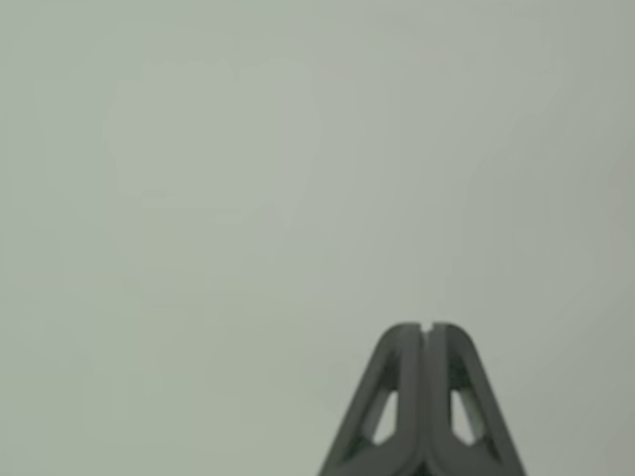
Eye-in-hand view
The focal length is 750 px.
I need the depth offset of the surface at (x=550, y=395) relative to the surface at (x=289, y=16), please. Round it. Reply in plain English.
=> 13 centimeters farther.
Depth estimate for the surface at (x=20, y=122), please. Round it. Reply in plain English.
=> Depth: 67 centimeters.
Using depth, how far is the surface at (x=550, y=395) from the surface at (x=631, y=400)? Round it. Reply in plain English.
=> Just about 9 centimeters.
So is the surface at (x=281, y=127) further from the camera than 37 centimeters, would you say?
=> Yes
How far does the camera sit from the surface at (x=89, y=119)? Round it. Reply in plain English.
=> The surface at (x=89, y=119) sits about 66 centimeters away.
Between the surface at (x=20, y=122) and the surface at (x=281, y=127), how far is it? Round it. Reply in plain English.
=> About 21 centimeters.
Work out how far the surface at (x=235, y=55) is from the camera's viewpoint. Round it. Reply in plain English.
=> 63 centimeters from the camera.
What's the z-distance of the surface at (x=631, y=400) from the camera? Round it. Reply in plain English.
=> Roughly 74 centimeters.
